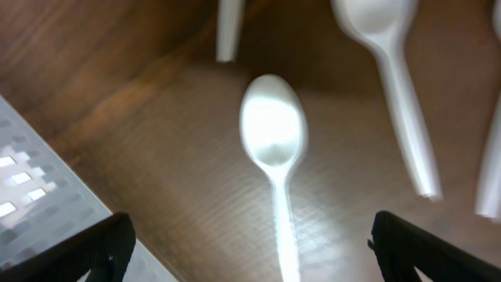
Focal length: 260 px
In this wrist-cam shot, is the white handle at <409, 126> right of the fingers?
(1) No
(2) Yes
2
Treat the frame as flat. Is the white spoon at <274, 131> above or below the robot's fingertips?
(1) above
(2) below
1
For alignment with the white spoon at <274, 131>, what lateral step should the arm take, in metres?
0.016 m right
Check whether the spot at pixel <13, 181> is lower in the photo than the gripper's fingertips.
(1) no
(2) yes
1
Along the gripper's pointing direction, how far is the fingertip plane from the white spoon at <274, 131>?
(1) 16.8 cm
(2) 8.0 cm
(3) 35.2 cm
2
